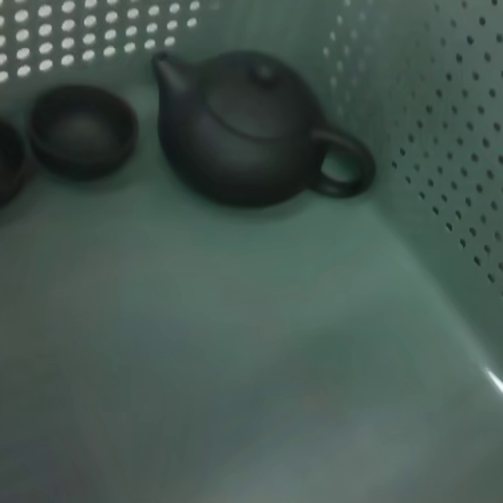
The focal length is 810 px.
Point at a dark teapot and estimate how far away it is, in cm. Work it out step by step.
Position in the image: (246, 138)
Edges: (264, 55), (264, 205)
Size in pixels = 205 - 55 = 150 px
Actual size ≈ 7.0 cm
Distance from the camera = focal length * actual size / size in pixels = 810 * 7.0 / 150 = 37.8 cm
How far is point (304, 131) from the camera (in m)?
0.37
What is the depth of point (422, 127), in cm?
36.6
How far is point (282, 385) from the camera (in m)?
0.35
